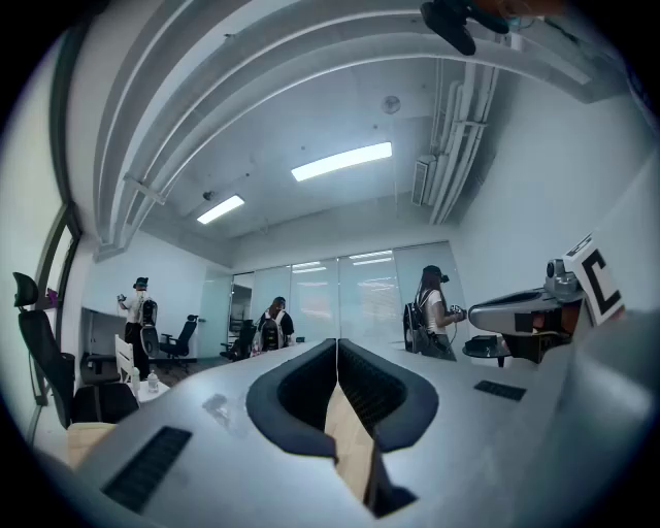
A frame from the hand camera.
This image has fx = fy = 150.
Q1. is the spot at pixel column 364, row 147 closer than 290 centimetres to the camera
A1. Yes.

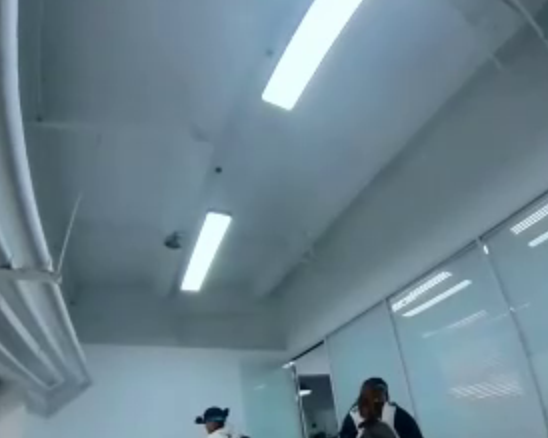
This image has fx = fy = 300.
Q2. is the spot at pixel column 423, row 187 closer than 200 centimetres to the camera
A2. No.

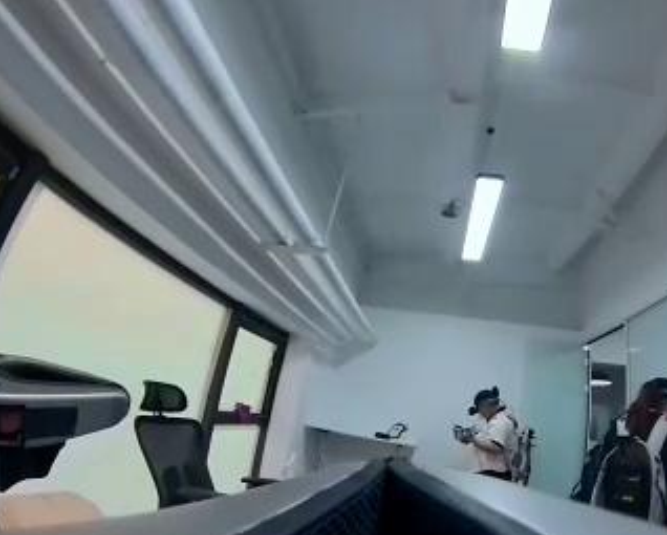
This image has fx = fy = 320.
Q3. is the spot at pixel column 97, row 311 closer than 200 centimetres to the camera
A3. Yes.

